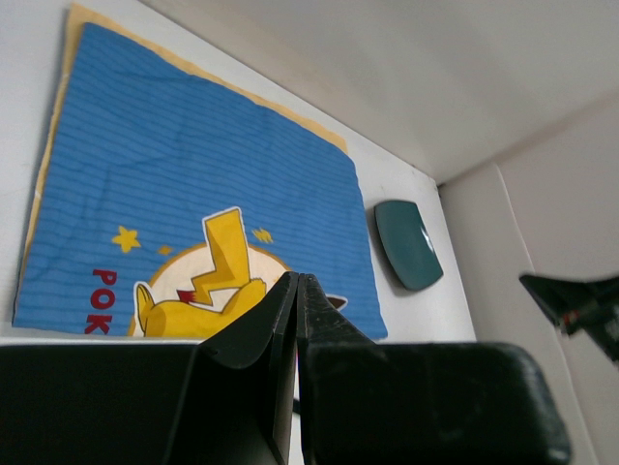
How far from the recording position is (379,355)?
3.3 cm

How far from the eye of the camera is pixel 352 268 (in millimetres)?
615

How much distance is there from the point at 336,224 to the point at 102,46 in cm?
39.5

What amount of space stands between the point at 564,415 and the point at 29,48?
1.030 metres

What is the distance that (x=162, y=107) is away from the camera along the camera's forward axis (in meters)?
0.460

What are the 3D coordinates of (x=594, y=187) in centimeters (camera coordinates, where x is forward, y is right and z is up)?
(79.1, 59.6, 10.7)

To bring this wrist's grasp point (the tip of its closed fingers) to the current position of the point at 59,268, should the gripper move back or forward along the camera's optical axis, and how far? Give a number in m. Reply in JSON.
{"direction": "forward", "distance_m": 0.173}

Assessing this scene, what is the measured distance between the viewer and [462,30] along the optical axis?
1.983ft

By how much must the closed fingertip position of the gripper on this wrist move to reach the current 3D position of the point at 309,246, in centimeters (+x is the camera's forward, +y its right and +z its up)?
(41.7, 0.3, 0.4)

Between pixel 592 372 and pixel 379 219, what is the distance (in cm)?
51.7

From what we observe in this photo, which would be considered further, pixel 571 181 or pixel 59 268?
pixel 571 181

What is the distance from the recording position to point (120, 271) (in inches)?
14.17

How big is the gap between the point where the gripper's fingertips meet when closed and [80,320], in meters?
0.262

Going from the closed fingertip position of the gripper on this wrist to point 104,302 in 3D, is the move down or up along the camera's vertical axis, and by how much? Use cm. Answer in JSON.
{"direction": "down", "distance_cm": 4.2}

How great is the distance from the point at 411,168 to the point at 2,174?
0.809m

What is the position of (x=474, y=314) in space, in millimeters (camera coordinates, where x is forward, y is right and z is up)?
(921, 397, -186)

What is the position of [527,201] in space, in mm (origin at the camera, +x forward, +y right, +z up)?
(887, 509, 87)

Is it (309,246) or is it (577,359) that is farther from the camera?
(577,359)

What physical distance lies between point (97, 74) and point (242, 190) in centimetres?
20.7

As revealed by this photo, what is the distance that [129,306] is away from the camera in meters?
0.353

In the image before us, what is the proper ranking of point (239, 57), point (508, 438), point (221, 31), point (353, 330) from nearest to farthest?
point (508, 438), point (353, 330), point (221, 31), point (239, 57)

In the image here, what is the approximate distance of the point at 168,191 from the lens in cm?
43.2

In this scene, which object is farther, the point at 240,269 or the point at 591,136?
the point at 591,136

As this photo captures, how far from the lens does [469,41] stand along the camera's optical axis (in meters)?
0.624

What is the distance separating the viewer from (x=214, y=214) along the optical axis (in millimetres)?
465

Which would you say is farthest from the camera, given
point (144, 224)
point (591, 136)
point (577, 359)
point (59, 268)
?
point (591, 136)

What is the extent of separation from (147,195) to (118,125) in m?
0.083
